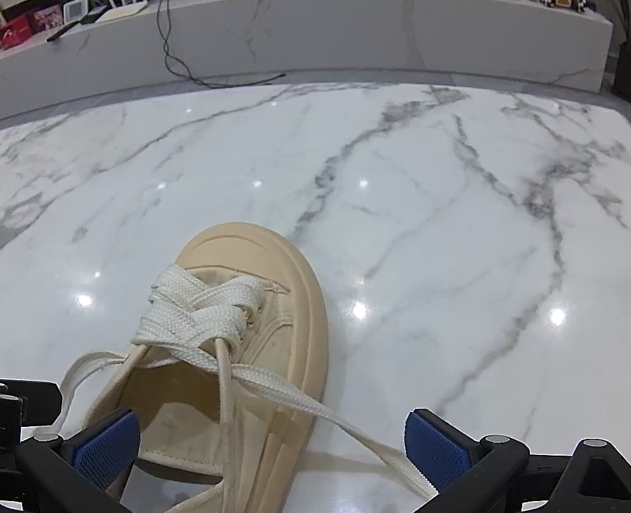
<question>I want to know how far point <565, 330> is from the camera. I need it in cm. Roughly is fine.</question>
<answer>28 cm</answer>
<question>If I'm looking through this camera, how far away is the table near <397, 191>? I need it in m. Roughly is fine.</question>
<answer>0.39 m</answer>
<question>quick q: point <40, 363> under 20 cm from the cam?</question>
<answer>No</answer>
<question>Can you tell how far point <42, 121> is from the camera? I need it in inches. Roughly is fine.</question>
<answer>23 in</answer>
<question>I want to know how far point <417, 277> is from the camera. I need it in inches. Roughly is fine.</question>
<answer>13 in</answer>
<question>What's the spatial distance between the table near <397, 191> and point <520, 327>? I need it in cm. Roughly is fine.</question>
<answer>16 cm</answer>
